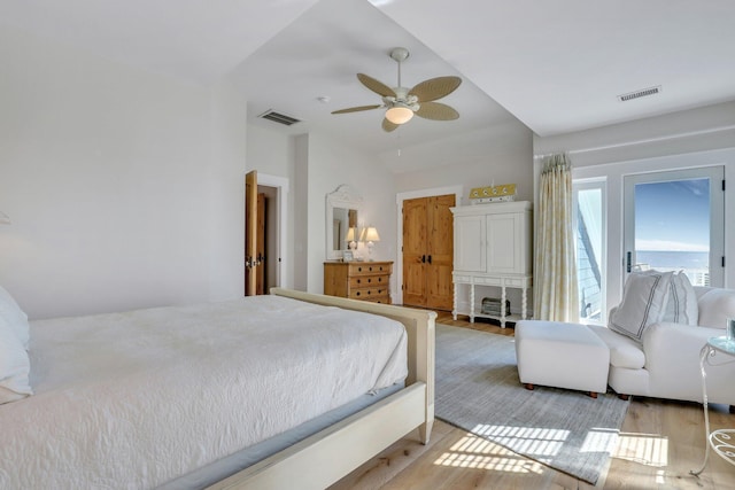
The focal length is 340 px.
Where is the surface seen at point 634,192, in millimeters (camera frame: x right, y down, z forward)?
(2984, -590, 3807)

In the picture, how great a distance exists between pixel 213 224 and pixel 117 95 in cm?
126

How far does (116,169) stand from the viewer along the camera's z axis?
8.93 ft

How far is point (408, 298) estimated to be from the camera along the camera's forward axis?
6336mm

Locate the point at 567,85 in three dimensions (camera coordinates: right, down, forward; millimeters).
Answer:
(1724, -1373, 2930)

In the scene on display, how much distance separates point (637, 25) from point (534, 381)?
251 cm

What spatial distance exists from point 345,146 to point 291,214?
146 centimetres

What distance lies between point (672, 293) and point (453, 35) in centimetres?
243

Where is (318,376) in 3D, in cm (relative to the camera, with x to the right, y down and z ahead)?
(-20, 54, 139)

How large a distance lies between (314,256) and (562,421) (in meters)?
3.71

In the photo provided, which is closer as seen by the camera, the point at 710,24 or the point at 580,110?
the point at 710,24

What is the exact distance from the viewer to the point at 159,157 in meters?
2.94

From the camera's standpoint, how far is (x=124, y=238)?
2762mm

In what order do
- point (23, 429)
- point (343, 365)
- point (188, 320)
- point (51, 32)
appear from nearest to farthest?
point (23, 429) → point (343, 365) → point (188, 320) → point (51, 32)

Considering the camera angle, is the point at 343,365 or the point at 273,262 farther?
the point at 273,262

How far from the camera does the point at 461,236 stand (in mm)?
5137

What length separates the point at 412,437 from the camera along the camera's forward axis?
6.54 feet

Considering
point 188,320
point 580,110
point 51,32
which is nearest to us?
point 188,320

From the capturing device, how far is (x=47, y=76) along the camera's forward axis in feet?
7.97

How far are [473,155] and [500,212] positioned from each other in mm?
1221

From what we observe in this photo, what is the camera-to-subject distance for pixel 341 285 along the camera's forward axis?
16.4 ft

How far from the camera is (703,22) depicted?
82.4 inches

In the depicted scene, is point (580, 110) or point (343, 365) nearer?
point (343, 365)
